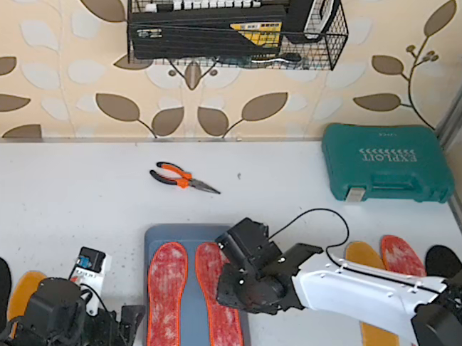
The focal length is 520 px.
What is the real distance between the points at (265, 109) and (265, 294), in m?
0.616
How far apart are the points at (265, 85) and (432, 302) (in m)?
0.724
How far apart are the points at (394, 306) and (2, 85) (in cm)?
91.0
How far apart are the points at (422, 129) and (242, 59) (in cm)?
58.4
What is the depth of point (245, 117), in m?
1.217
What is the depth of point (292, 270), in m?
0.665
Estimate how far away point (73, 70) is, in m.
1.114
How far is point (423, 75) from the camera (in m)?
1.119
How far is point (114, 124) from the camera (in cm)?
122.8
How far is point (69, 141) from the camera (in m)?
1.266
